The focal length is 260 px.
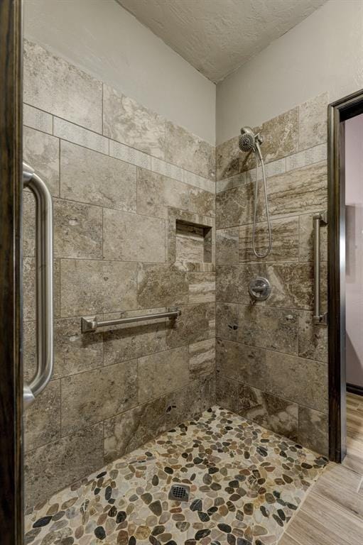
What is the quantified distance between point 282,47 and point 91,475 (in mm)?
2706

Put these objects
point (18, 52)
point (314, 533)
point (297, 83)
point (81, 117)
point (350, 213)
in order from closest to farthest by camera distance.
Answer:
point (18, 52)
point (314, 533)
point (81, 117)
point (297, 83)
point (350, 213)

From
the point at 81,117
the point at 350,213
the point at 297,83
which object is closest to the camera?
the point at 81,117

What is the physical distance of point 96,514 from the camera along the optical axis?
1.09m

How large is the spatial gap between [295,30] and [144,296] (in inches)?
73.1

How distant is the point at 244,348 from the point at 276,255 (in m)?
0.69

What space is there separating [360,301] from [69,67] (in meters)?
2.69

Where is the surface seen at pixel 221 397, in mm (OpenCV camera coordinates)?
(308, 964, 1986)

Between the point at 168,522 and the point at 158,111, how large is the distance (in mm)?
2139

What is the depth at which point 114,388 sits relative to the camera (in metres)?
1.40

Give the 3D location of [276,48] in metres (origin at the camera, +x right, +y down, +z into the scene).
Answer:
(0.61, -1.44, 1.65)

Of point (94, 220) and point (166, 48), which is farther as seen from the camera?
point (166, 48)

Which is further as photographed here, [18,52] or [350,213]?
[350,213]

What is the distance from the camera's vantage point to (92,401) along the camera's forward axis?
1317 mm

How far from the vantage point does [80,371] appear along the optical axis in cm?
128

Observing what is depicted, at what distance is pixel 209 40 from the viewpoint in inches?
65.1

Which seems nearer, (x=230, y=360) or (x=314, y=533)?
(x=314, y=533)

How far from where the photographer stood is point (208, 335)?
6.43ft

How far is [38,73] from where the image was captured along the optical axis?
1.14m

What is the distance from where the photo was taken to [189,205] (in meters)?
1.81

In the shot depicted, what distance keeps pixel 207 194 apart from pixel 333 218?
0.89 m

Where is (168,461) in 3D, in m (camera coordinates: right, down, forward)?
(-0.07, 1.04, 1.41)

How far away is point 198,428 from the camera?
1703 millimetres
